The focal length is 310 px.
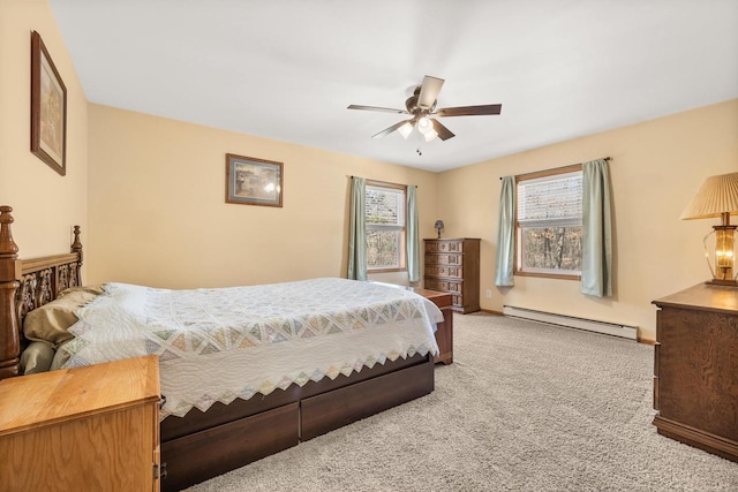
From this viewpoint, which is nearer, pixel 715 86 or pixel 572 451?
pixel 572 451

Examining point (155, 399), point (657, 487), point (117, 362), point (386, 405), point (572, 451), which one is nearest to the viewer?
point (155, 399)

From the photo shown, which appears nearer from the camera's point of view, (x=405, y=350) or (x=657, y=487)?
(x=657, y=487)

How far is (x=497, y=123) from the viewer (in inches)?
135

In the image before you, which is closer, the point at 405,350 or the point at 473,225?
the point at 405,350

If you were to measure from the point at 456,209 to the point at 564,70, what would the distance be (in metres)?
3.18

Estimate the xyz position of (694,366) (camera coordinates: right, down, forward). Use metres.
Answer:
(1.82, 0.68, 1.71)

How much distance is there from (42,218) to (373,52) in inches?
89.3

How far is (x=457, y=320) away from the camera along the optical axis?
445 cm

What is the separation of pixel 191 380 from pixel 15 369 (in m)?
0.56

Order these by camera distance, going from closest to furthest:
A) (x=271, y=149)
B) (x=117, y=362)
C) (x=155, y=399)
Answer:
1. (x=155, y=399)
2. (x=117, y=362)
3. (x=271, y=149)

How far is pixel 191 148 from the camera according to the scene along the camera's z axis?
341cm

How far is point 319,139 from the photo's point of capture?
3.98 metres

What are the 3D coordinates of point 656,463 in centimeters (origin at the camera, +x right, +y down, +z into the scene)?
(147, 112, 156)

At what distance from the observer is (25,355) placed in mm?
1126

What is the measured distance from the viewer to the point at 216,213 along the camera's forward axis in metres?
3.55

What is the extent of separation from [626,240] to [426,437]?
3.47 metres

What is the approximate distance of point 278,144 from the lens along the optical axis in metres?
3.99

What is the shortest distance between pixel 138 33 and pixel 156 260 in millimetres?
2095

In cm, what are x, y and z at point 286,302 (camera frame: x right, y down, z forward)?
(-60, 41, 221)

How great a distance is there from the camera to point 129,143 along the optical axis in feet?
10.1

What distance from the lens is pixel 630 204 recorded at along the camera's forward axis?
3566 millimetres

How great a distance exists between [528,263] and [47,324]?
498cm
